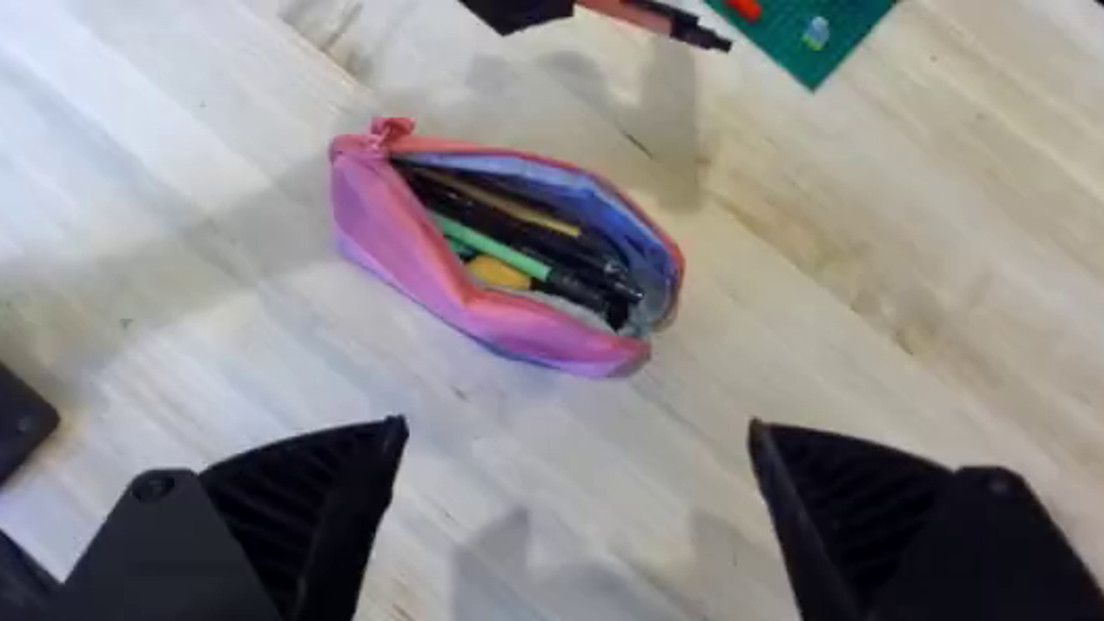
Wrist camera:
[request] What length does the pink bag at column 553, row 334 have (inches)? Tell me briefly.
[reply] Somewhere around 8.5 in.
[request] How much is the width of the pink bag at column 553, row 334 (inches)? Tell me briefly.
[reply] I'd estimate 4.2 in.
